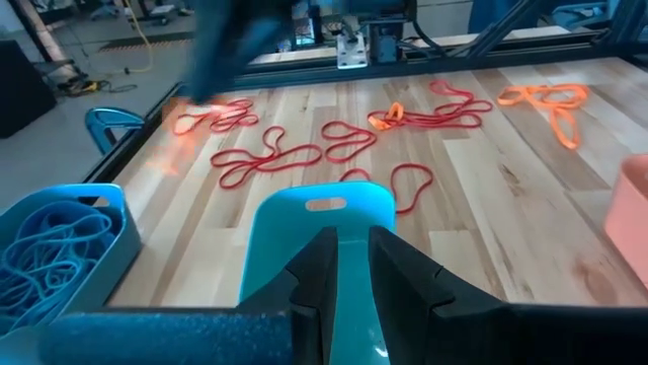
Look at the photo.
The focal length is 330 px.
Who's farther from the camera here, pixel <474, 247> or pixel <438, 58>? Tell me briefly.
Pixel <438, 58>.
Who's farther from the camera here, pixel <228, 252> or pixel <15, 118>? Tell me briefly.
Pixel <15, 118>.
Who's farther from the camera here, pixel <125, 215> or pixel <351, 53>? Tell me briefly.
Pixel <351, 53>.
Tell me the distance between pixel <228, 252> and pixel <15, 118>. I need it in millimeters. No need to be exact. Tell me briefly.
Roughly 3374 millimetres.
